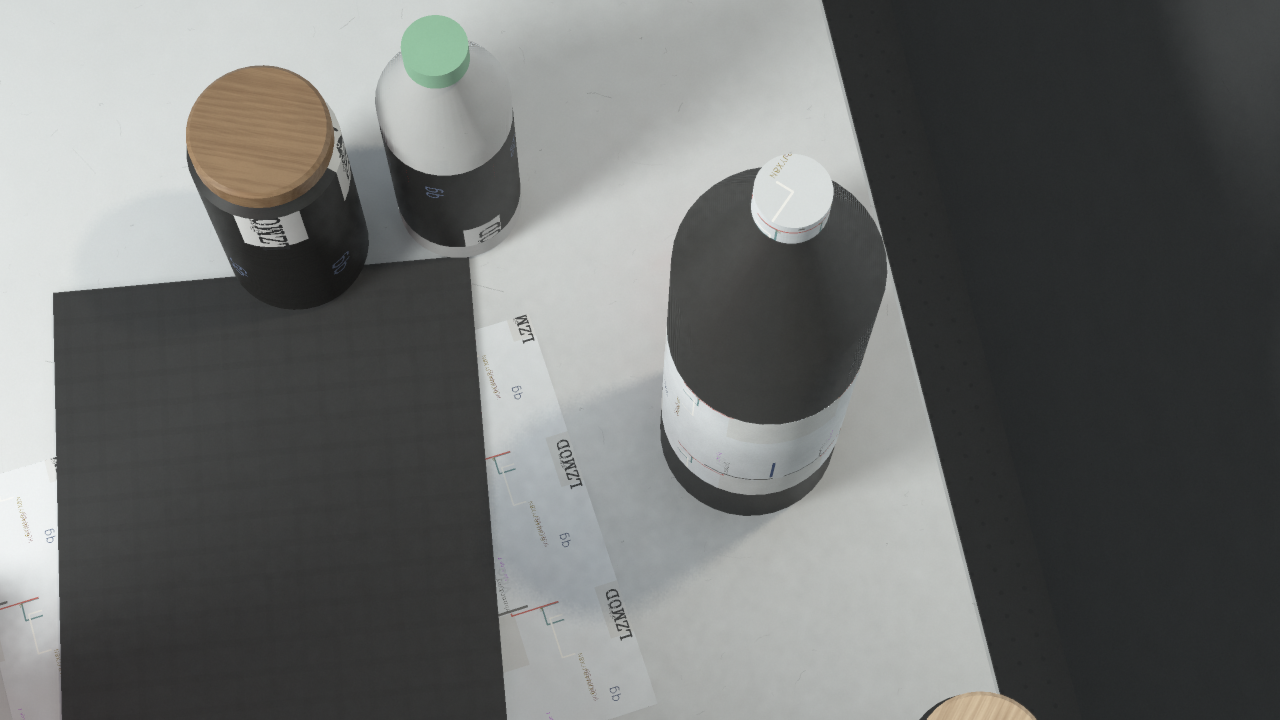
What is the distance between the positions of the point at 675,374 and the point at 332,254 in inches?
8.07

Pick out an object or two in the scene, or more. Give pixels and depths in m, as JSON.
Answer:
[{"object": "bottle", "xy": [449, 139], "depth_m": 1.054}]

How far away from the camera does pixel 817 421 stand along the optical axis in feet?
3.315

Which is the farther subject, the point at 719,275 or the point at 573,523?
the point at 573,523

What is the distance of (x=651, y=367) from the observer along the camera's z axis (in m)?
1.165

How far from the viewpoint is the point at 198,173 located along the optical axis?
3.414 feet

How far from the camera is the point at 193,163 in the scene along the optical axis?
3.405 feet

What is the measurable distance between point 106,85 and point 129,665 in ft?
1.020

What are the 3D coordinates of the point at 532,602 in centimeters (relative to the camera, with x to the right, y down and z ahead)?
(-5.3, 11.9, 112.6)

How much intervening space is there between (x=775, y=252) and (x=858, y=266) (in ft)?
0.150

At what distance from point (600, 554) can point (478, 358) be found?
4.69 inches

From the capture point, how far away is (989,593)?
81.63 inches

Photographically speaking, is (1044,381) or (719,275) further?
(1044,381)

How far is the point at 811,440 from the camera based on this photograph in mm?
1038

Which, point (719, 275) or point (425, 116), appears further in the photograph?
point (425, 116)

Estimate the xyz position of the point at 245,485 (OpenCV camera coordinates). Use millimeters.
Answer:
(-196, 62, 1141)

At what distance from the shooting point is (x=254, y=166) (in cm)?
103.6

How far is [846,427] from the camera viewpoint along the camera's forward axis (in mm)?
1156
